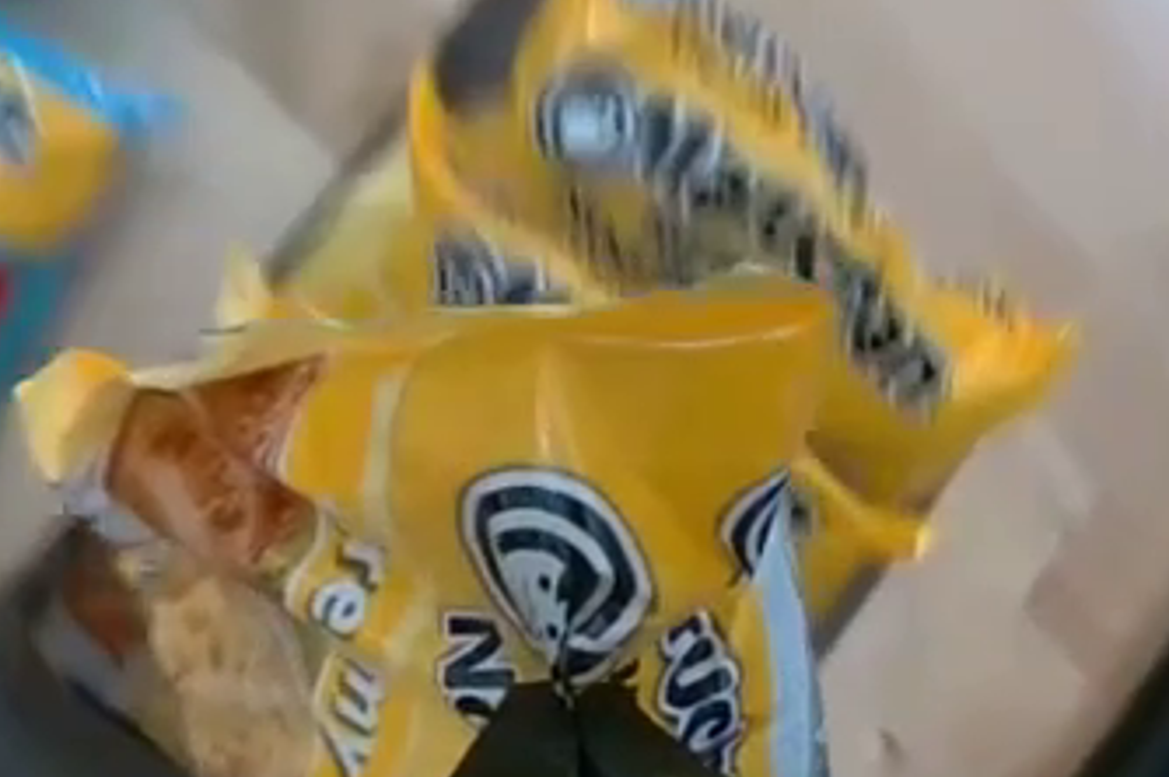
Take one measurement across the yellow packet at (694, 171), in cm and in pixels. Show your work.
Real size ≈ 13.1 cm
Edge pixels: (470, 5), (1016, 410)
Size in pixels = √((1016 - 470)² + (410 - 5)²) = 680 px
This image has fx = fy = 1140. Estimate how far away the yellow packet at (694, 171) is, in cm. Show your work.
Distance = focal length × real size / size in pixels = 1140 × 13.1 / 680 = 22.0 cm
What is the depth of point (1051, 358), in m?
0.215
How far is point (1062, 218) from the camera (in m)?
0.350
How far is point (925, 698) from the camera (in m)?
0.343
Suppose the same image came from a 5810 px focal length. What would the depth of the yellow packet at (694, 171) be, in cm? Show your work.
Distance = focal length × real size / size in pixels = 5810 × 13.1 / 680 = 111.9 cm
